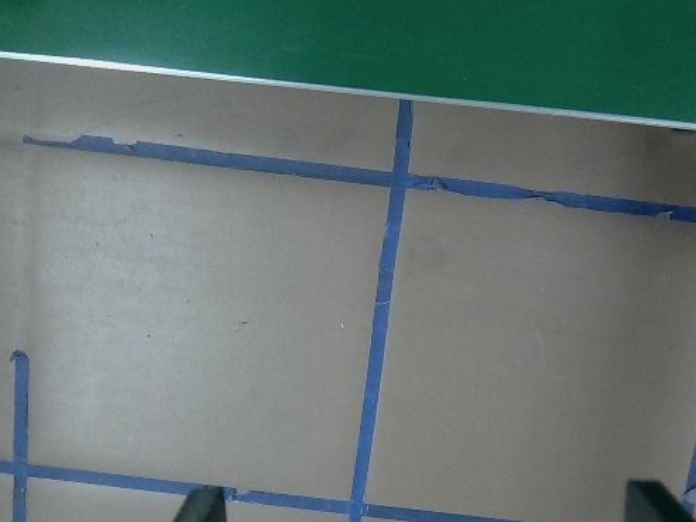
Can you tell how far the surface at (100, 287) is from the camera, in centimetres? Approx. 45.3 centimetres
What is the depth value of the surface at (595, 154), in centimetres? Approx. 41.5 centimetres
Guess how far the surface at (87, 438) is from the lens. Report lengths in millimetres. Approx. 475 millimetres
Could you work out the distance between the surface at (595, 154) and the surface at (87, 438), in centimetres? Approx. 40.3 centimetres
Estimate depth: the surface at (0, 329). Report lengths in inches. Approx. 18.2 inches
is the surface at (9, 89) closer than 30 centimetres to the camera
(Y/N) N
